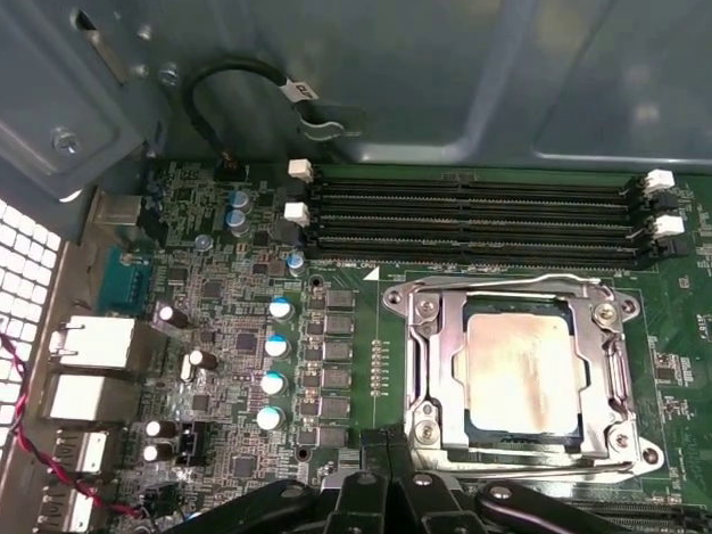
Would you say the closed cover seen at 441,317 sits under 3.7 inches away from the camera?
A) Yes B) No
B
For the log: distance between the surface at 582,181 and the cpu seen at 520,370?
4 inches
what depth is the cpu seen at 520,370 at
A) 14 inches B) 7 inches
B
If I drew a straight line from the surface at 389,368 to the closed cover seen at 441,317, how long would it be?
A) 1 inch B) 2 inches
A
Distance from camera to the surface at 358,224: does it exceed 4 inches?
A) No B) Yes
B
Which is nearer in depth, the surface at 114,511 or the surface at 582,181?
A) the surface at 582,181 B) the surface at 114,511
B
How far would I have to move to get from the surface at 358,224 to the surface at 481,525 in a straight line?
A) 8 inches B) 5 inches
B
Estimate depth: the surface at 481,525.
A) 7 inches B) 3 inches C) 14 inches D) 2 inches
B
